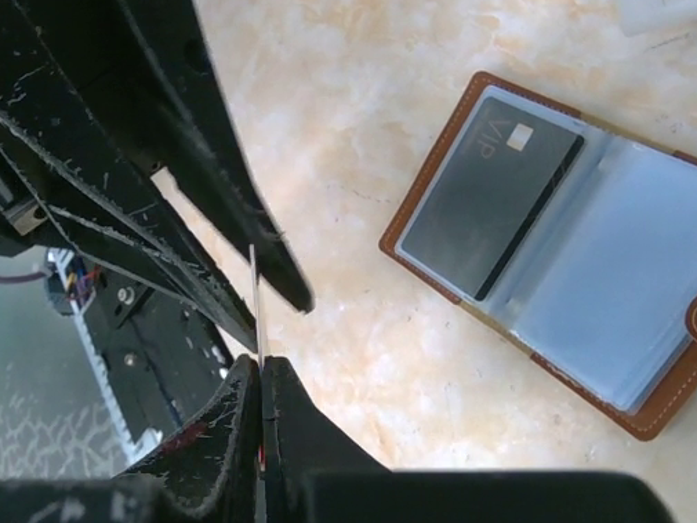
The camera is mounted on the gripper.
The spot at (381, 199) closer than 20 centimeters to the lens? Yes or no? No
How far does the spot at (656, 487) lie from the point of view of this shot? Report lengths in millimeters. 251 millimeters
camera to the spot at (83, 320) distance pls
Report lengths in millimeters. 496 millimeters
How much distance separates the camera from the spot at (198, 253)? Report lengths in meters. 0.162 meters
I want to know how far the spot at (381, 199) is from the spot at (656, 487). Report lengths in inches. 7.4 inches
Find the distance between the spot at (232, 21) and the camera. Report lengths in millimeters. 432 millimeters
